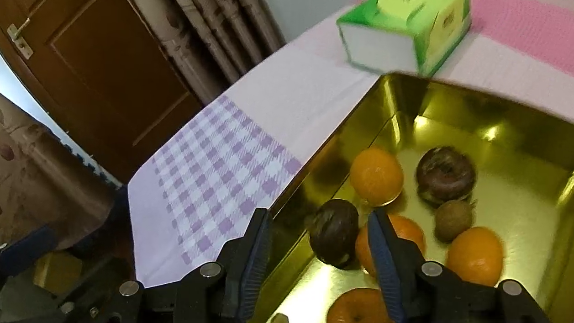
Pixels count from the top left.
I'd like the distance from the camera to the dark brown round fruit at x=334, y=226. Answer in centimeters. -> 16.2
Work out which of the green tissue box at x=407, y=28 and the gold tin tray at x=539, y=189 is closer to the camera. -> gold tin tray
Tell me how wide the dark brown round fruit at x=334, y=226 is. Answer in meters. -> 0.030
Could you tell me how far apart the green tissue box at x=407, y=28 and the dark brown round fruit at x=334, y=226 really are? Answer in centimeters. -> 17.3
